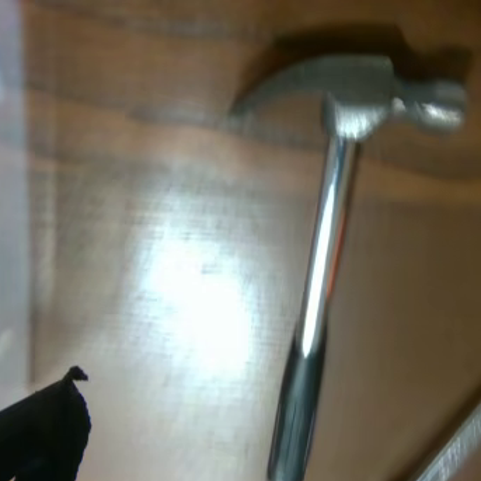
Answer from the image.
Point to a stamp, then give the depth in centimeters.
I can't spot any stamp.
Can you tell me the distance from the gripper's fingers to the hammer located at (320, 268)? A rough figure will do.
approx. 8 cm
